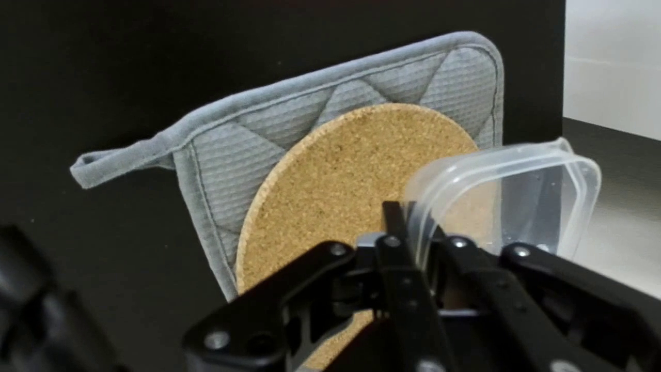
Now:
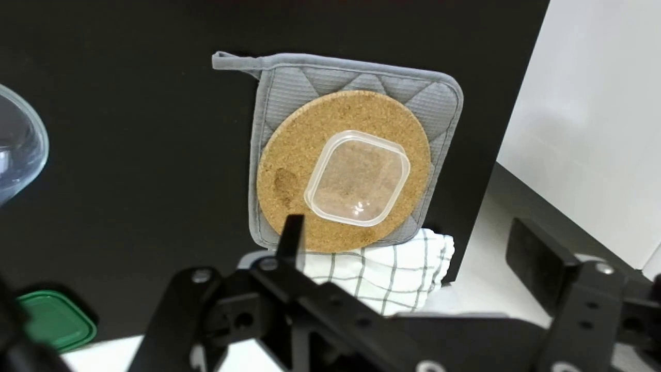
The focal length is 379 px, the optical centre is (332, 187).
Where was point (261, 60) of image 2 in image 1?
[162, 137]
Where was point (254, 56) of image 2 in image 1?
[148, 135]
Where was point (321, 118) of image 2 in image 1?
[304, 184]
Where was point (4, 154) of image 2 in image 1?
out of view
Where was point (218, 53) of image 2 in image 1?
[81, 160]
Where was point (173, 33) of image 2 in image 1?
out of view
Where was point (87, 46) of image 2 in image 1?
out of view
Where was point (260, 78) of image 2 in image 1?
[175, 166]
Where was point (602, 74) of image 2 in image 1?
out of view
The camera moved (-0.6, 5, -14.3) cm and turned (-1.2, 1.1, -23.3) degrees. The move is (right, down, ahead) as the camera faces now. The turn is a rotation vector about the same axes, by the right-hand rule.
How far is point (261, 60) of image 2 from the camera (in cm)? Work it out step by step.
In image 1: (162, 137)
Lens distortion: small
Corrected for the turn = (162, 137) rotated by (1.2, -1.1, 23.3) degrees = (188, 63)
Parallax in x = 188 - 261 = -73 px
Pixels from centre = 188 - 332 = -144 px
Depth = (focal length * move right - pixels from centre * move ahead) / parallax = (379 * (-0.6) - (-144) * (-14.3)) / (-73) = (-227.4 - 2059.2) / (-73) = -2286.6 / (-73) = 31.3 cm
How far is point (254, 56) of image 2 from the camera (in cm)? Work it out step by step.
In image 1: (148, 135)
Lens distortion: small
Corrected for the turn = (148, 135) rotated by (1.2, -1.1, 23.3) degrees = (176, 56)
Parallax in x = 176 - 254 = -78 px
Pixels from centre = 176 - 332 = -156 px
Depth = (focal length * move right - pixels from centre * move ahead) / parallax = (379 * (-0.6) - (-156) * (-14.3)) / (-78) = (-227.4 - 2230.8) / (-78) = -2458.2 / (-78) = 31.5 cm
